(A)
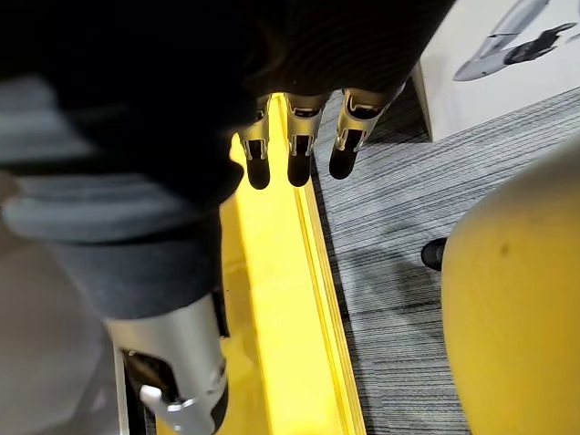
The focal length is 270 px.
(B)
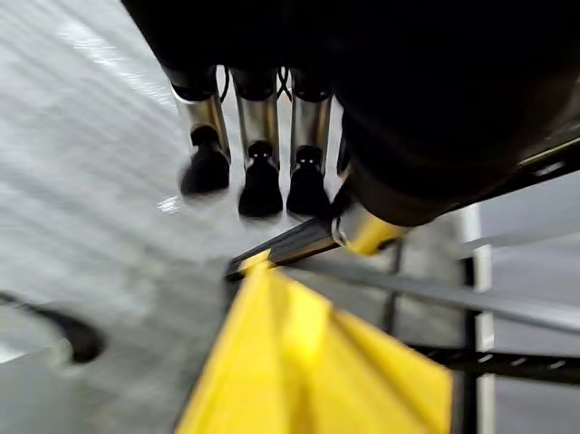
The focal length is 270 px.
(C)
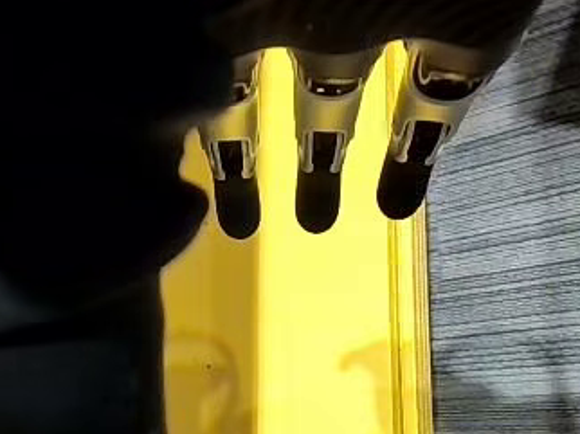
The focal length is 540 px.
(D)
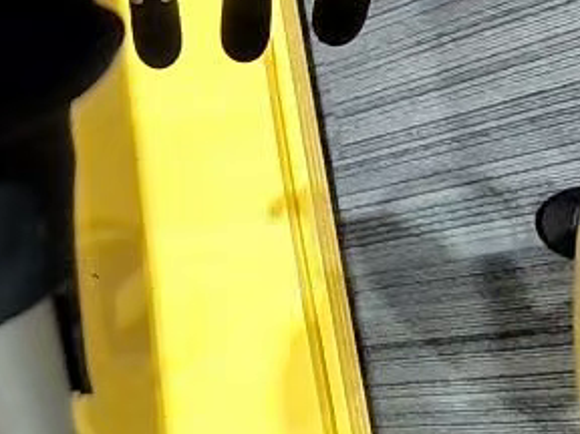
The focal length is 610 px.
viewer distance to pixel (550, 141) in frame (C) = 59 centimetres
